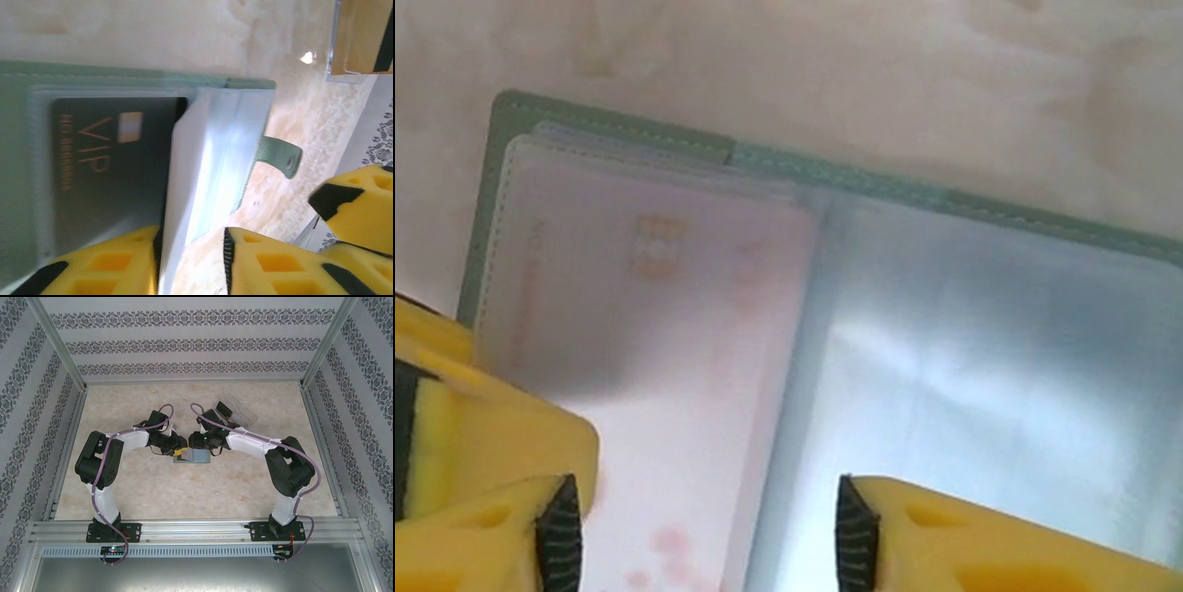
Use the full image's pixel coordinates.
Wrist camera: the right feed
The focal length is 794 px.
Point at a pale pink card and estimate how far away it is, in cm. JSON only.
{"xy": [647, 351], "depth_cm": 16.0}
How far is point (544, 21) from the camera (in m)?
0.181
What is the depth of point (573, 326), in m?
0.168
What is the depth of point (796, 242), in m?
0.148
